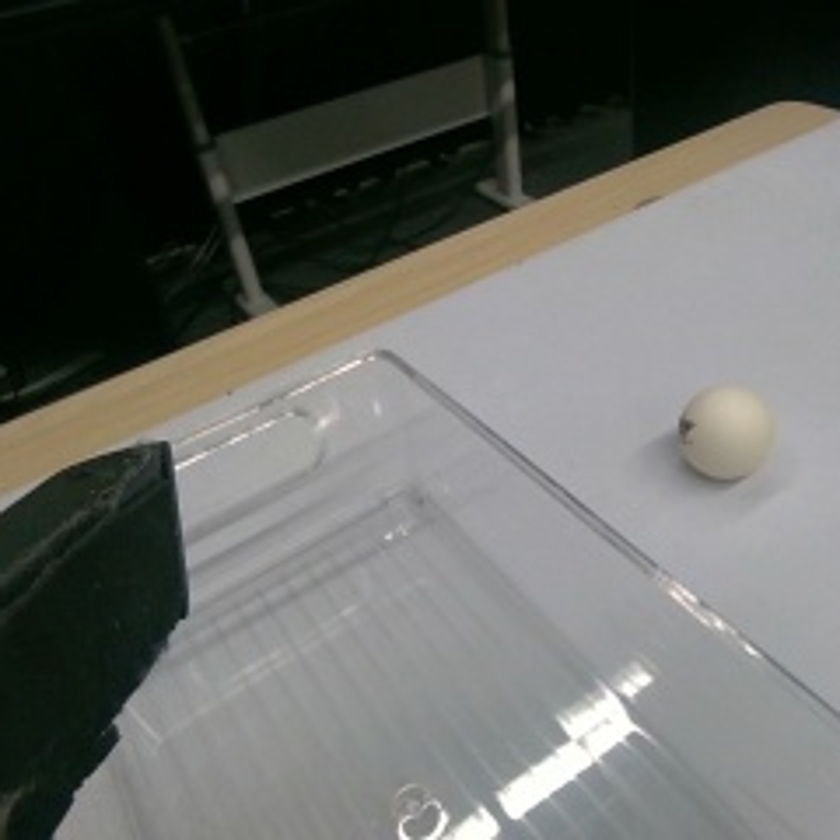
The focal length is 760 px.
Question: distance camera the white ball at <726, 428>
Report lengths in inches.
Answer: Roughly 12.5 in.

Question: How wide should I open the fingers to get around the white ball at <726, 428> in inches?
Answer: Roughly 1.5 in.

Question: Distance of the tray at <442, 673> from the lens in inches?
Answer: Roughly 11.2 in.

